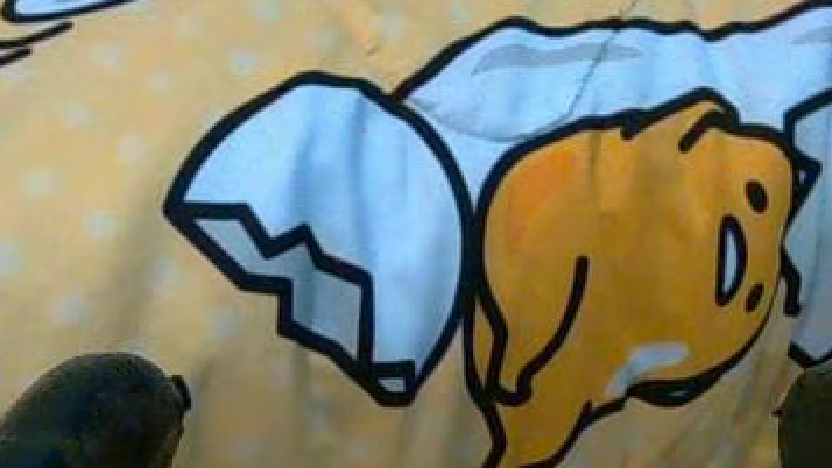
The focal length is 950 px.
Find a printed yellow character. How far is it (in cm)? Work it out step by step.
Location: (630, 231)
Opposite edges: (544, 145), (678, 404)
Span in the image = √((678 - 544)² + (404 - 145)²) = 292 px
True span ≈ 11.4 cm
Distance = focal length × true span / span in the image = 950 × 11.4 / 292 = 37.1 cm
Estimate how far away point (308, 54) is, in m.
0.337
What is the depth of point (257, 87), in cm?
32.6
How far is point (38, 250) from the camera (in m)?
0.292
